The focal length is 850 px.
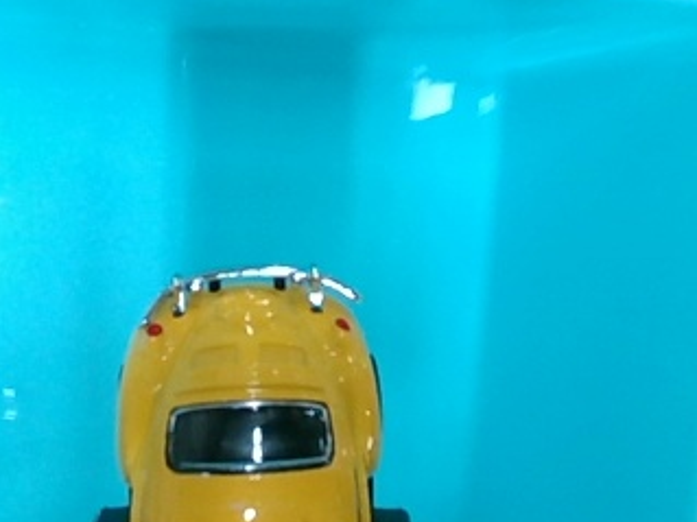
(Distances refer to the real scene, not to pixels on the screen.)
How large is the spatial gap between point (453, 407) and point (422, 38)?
0.401ft

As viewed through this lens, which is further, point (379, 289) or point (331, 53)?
point (379, 289)

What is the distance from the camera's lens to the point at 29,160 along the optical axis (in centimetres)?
22.4

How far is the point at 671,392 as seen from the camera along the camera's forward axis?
0.218 metres

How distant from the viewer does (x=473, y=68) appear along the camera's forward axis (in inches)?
10.44

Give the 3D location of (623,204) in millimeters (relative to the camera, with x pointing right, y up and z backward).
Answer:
(73, 15, -229)

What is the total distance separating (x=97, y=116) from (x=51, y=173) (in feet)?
0.066

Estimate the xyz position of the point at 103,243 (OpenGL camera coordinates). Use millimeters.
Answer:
(-69, 5, -236)

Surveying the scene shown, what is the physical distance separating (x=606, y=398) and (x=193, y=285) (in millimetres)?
137

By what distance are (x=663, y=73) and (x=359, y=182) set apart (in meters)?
0.091

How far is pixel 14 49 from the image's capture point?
21.7 cm

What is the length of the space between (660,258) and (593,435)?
5.6 cm

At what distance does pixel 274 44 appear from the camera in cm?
24.2

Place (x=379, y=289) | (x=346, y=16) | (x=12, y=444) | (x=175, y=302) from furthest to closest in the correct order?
1. (x=379, y=289)
2. (x=12, y=444)
3. (x=346, y=16)
4. (x=175, y=302)

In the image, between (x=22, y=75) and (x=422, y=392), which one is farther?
(x=422, y=392)

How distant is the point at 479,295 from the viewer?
28.5 centimetres

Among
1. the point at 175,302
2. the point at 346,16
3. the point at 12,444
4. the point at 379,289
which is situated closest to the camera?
the point at 175,302

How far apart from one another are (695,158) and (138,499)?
15.2 cm

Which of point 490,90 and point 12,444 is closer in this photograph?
point 12,444

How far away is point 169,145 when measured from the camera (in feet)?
0.776

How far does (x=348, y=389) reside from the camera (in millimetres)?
141

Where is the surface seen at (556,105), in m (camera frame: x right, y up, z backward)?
(0.061, 0.046, -0.250)

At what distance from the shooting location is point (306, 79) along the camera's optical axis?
24.7 centimetres
